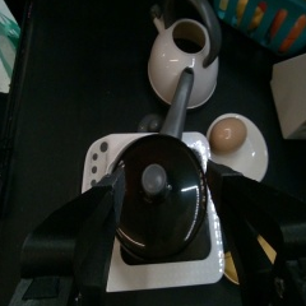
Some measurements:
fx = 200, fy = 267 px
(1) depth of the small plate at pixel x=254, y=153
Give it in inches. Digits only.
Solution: 13.3
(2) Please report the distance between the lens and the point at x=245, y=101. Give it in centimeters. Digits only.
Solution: 38.5
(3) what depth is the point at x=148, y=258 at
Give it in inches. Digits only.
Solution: 7.4
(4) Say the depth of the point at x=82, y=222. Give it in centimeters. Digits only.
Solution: 8.1
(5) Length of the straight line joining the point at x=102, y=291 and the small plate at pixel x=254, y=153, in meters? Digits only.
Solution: 0.314
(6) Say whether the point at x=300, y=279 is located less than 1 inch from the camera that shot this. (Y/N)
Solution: N
